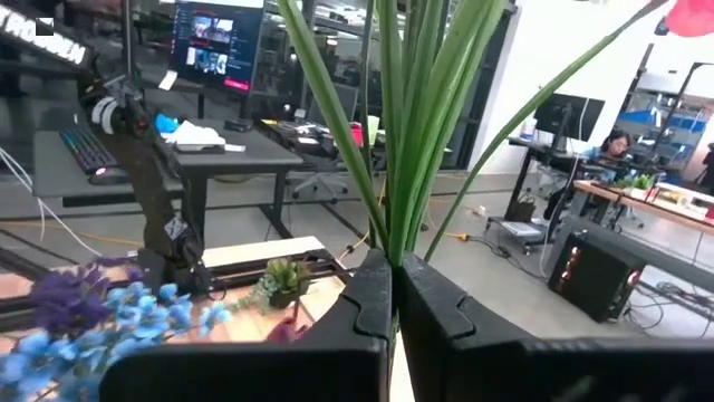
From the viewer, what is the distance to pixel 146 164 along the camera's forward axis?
578 millimetres

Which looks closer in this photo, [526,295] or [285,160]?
[285,160]

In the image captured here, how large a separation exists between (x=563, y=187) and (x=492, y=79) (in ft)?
8.249

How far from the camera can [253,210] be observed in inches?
121.75

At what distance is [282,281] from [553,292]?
280.9 centimetres

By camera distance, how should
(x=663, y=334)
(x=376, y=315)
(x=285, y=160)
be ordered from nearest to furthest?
(x=376, y=315) → (x=285, y=160) → (x=663, y=334)

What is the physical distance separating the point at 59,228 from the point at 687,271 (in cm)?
426.4

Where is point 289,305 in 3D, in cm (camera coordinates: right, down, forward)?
(-16.3, 22.9, 78.6)

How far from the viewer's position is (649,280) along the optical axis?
286.0 centimetres

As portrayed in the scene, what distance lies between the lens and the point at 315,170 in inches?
160.64

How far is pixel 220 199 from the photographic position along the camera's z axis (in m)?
3.147

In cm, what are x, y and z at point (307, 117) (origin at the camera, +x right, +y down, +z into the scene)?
(-57.5, -83.2, 365.2)

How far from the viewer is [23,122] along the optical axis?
2758mm

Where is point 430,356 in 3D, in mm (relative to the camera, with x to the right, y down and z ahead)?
(13, 30, 68)

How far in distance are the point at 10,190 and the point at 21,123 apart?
53.5cm

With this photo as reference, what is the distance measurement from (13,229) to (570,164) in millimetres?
4236

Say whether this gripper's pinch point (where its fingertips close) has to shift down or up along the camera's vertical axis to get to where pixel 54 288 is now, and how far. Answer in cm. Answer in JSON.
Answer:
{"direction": "down", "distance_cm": 5.7}

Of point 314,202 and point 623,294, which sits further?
point 314,202

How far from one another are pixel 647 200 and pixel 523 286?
43.09 inches

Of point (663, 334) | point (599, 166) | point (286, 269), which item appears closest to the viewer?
point (286, 269)

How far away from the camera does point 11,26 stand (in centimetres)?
37.7

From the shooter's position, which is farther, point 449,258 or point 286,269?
point 449,258

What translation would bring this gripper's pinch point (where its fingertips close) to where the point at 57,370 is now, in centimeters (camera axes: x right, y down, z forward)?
(-22.5, 10.0, 14.1)

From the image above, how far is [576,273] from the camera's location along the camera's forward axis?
2.757 metres

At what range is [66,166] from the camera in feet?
3.542

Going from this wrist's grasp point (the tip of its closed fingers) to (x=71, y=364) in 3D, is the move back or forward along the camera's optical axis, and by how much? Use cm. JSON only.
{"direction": "forward", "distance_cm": 14.5}

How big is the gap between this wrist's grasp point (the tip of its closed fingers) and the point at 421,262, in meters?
0.016
